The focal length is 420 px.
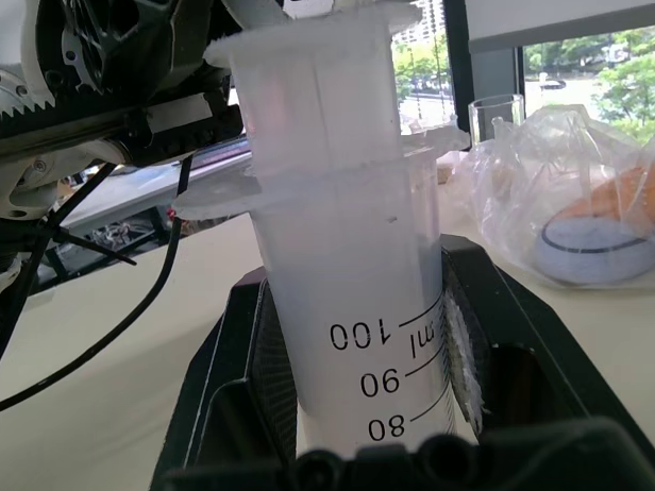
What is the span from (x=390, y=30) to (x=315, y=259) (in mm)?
38

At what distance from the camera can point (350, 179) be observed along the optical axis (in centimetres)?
6.6

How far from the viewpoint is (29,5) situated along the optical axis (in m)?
0.107

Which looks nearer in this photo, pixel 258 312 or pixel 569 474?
pixel 569 474

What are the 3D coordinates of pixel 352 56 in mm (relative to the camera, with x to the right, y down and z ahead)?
(4, -28, 62)

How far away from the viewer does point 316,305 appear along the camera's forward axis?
0.239ft

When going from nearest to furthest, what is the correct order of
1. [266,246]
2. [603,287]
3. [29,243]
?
[266,246], [29,243], [603,287]

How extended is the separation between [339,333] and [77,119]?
0.075 meters

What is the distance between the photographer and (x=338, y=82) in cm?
6.3

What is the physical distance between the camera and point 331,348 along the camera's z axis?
75 millimetres

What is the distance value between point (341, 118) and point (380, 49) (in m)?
0.012

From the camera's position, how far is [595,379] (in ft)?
0.203

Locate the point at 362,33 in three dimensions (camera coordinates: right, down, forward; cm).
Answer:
(0.5, -3.1, 6.1)

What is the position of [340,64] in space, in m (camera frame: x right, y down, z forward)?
(0.002, -0.027, 0.062)

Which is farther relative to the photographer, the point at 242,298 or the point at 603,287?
the point at 603,287

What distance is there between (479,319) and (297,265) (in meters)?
0.030

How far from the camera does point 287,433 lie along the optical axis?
73 millimetres

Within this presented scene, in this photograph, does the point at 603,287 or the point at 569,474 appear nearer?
the point at 569,474

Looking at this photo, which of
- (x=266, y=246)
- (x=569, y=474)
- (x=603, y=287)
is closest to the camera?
(x=569, y=474)

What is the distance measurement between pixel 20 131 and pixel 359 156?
0.077 m

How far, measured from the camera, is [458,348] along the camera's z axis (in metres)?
0.076

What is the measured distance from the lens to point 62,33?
0.360ft
